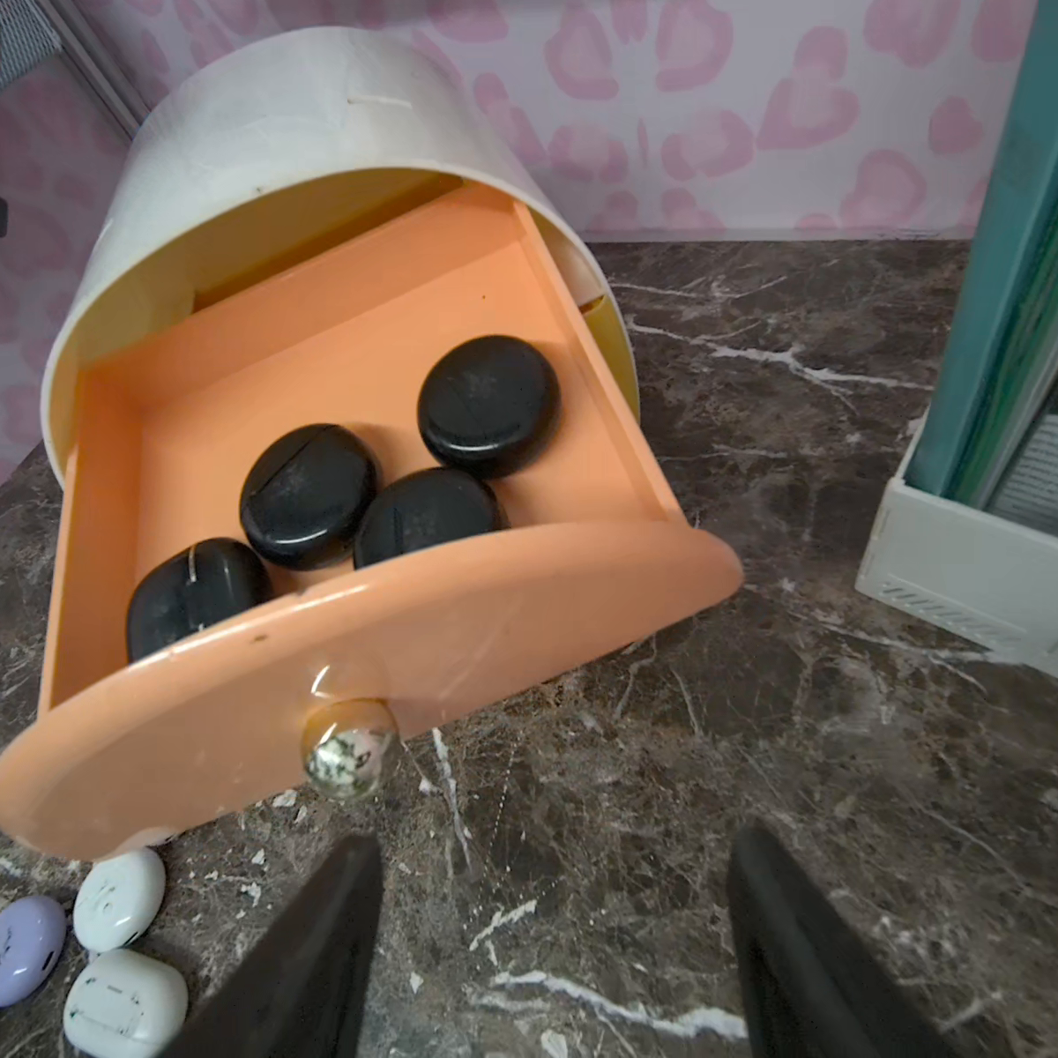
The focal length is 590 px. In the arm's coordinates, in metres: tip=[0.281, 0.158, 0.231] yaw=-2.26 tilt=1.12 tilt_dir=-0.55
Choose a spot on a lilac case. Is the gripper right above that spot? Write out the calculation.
Lilac case: pixel (19, 945)
Spot straight below the gripper: (675, 954)
Gap right in the picture ≈ -0.359 m
Gap up in the picture ≈ 0.003 m
Picture right, in the arm's axes = (cos(yaw), sin(yaw)) = (cos(-2.26), sin(-2.26)) = (-0.636, -0.772)
Picture up, in the arm's axes = (-sin(yaw), cos(yaw)) = (0.772, -0.636)
Move = gap right × picture right + gap up × picture up = -0.359 × (-0.636, -0.772) + 0.003 × (0.772, -0.636) = (0.231, 0.275) m
New position = tip + move = (0.281, 0.158) + (0.231, 0.275) = (0.512, 0.433) m
Length of the move = √(0.231² + 0.275²) = 0.359 m
Lined up (within 0.02 m)? 0.359 ≥ 0.02, so no
